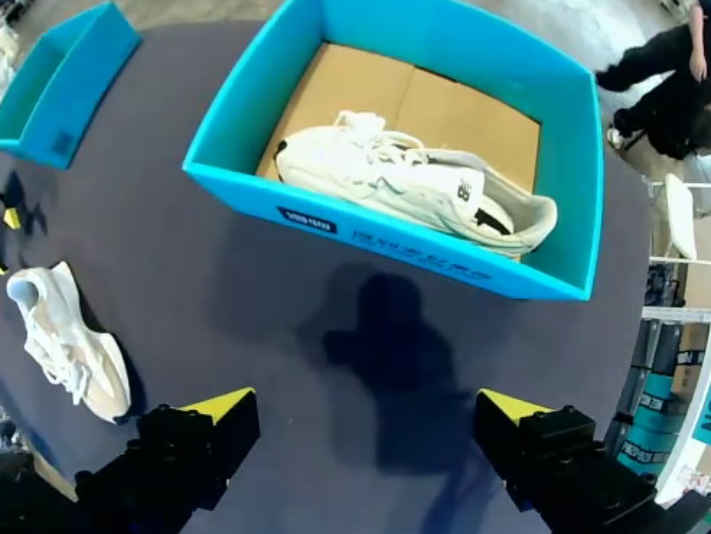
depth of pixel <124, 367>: 32.1 centimetres
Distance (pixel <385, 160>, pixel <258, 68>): 16.3 centimetres
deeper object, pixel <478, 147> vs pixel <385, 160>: Pixel <478, 147>
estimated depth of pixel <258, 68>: 24.7 centimetres
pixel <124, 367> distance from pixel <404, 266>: 41.1 centimetres
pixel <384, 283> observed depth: 34.8 centimetres
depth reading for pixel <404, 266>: 35.0 centimetres
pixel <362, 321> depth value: 34.4 centimetres
